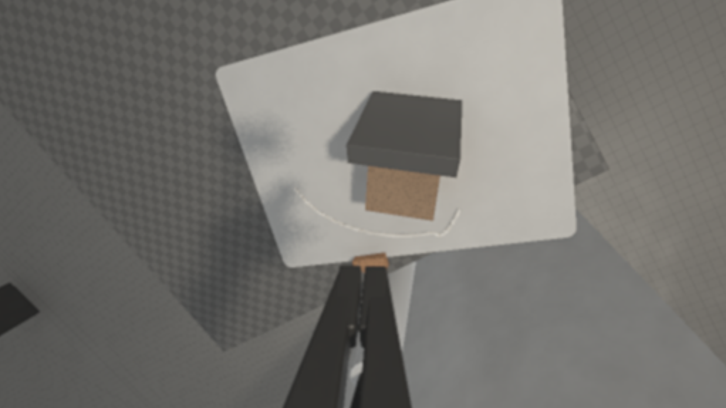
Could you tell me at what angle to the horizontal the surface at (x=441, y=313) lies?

90 degrees

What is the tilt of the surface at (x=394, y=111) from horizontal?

67 degrees

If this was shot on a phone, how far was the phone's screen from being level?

27 degrees

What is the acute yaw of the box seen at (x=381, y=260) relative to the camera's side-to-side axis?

16 degrees

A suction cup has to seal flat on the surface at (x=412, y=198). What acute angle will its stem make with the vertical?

0 degrees

